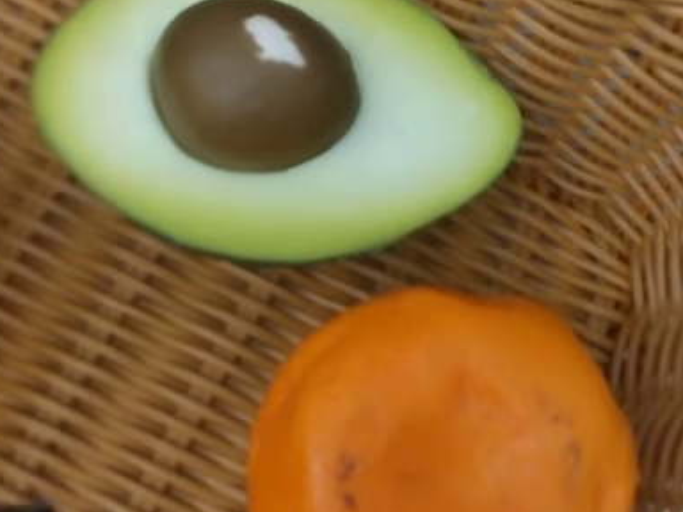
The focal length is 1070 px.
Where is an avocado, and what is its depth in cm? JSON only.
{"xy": [274, 102], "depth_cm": 19.8}
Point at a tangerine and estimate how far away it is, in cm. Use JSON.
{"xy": [440, 473], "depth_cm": 18.7}
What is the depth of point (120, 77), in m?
0.203
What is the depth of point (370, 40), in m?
0.213
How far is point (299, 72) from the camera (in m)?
0.199
